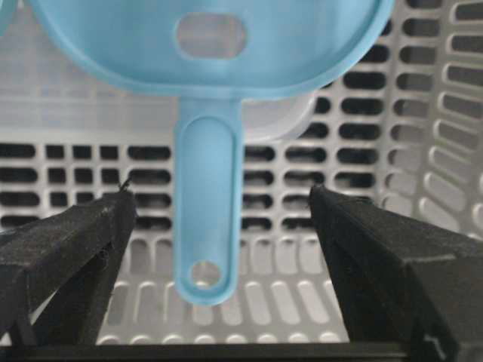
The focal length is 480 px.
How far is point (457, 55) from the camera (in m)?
0.227
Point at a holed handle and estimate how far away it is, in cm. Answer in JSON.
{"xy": [207, 196], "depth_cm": 17.7}
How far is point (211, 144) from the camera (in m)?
0.172
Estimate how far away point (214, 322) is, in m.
0.239
